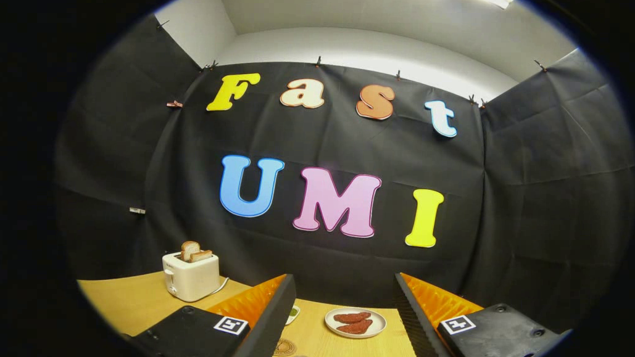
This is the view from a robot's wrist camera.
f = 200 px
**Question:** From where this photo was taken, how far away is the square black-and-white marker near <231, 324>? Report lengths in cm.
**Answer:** It's about 6 centimeters away.

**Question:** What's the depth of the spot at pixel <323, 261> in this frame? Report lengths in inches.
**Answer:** The camera is 30 inches from the spot at pixel <323, 261>.

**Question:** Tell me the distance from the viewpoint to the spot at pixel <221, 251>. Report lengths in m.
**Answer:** I'd estimate 0.84 meters.

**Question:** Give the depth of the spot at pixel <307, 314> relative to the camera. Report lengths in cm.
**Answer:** That's 52 centimeters.

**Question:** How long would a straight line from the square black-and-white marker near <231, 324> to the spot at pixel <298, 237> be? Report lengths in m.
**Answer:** They're about 0.78 meters apart.

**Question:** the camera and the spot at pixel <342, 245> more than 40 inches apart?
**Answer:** no

